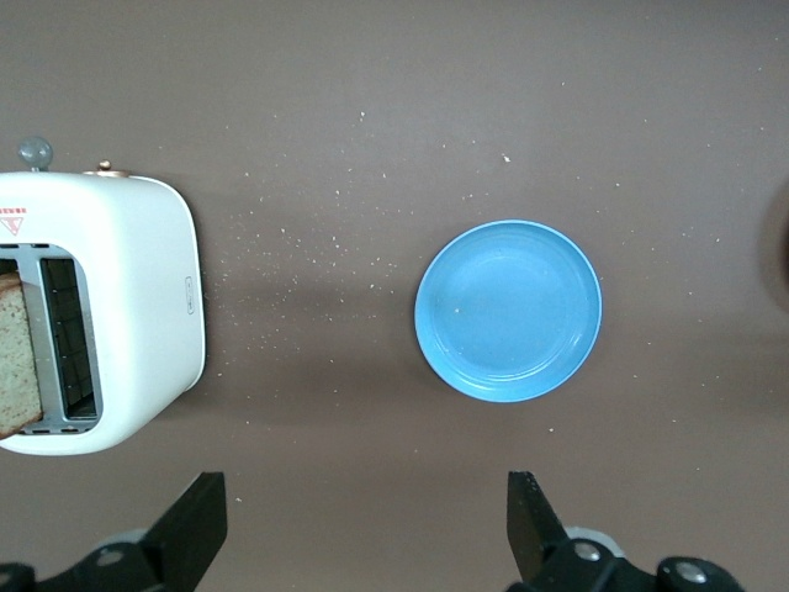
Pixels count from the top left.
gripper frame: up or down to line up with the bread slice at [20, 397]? Down.
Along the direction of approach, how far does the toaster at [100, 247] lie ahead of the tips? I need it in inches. 7.4 in.
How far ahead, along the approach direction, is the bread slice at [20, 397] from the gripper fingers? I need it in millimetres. 183 mm.
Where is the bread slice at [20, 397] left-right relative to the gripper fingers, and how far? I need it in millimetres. Left 269 mm.
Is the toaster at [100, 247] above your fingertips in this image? Yes.
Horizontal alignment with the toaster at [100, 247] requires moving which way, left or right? Left.
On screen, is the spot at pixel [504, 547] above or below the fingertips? Below.
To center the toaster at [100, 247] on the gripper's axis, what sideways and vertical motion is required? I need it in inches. Left 8.2 in / up 3.3 in.
